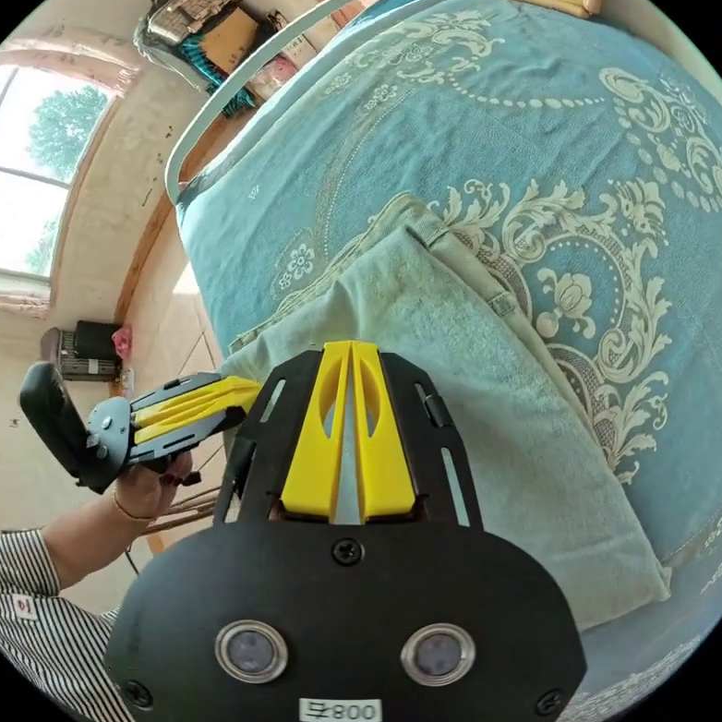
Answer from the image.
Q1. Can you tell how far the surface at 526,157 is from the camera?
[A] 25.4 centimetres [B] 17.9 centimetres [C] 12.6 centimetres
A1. [B]

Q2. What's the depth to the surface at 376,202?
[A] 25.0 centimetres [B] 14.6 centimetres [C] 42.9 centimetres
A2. [A]

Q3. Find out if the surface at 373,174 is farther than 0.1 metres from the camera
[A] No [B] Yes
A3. [B]

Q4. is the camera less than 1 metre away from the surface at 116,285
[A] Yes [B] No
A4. [B]

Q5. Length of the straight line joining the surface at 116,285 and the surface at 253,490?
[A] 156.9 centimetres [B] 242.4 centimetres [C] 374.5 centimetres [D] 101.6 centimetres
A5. [C]

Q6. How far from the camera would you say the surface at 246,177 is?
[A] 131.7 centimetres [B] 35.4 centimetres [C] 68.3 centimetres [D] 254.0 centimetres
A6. [B]

